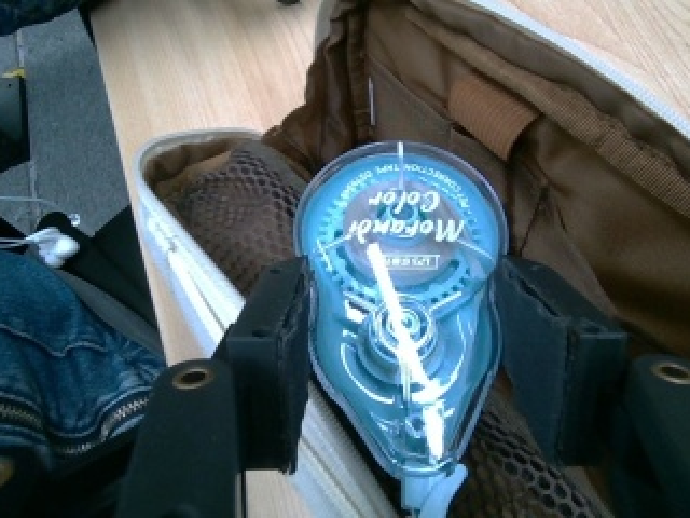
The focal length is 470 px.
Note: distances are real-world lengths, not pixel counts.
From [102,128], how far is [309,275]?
1301mm

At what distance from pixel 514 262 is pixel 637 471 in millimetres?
43

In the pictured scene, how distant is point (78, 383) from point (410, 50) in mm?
229

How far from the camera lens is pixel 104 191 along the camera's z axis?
1131 millimetres

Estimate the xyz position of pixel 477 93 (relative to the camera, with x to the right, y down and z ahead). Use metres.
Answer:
(0.036, -0.045, 0.126)

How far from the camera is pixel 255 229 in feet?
0.50

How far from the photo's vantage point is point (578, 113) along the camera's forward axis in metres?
0.11

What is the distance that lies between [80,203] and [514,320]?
1249mm

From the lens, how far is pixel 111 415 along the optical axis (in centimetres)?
23.3

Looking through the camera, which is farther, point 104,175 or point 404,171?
point 104,175

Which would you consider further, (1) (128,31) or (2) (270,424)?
(1) (128,31)

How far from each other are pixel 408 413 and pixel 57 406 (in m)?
0.22

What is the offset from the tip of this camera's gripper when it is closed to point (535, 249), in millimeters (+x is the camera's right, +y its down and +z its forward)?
(52, -12, 46)

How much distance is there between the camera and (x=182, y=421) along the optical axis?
5.9 cm

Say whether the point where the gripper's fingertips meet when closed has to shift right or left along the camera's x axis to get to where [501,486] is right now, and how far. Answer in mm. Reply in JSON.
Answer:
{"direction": "right", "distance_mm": 26}

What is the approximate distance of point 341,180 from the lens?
11.3 centimetres

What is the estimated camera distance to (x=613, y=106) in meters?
0.10

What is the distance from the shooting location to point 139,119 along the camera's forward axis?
27.8 centimetres

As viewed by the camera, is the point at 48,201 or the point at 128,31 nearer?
the point at 128,31

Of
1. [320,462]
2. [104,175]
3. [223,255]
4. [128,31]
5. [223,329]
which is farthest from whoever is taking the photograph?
[104,175]

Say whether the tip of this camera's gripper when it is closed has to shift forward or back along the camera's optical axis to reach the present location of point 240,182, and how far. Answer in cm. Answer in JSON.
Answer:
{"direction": "forward", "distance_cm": 5.2}

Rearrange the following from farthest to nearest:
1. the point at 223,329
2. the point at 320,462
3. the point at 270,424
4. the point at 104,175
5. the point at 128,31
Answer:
the point at 104,175, the point at 128,31, the point at 223,329, the point at 320,462, the point at 270,424

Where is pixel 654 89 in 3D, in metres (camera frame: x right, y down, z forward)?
(0.140, -0.076, 0.204)

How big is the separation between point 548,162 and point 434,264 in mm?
55

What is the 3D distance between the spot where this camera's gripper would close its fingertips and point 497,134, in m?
0.05

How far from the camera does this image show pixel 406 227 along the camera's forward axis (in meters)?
0.10

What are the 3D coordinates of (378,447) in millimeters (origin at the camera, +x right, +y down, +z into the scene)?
(6, 36, 88)
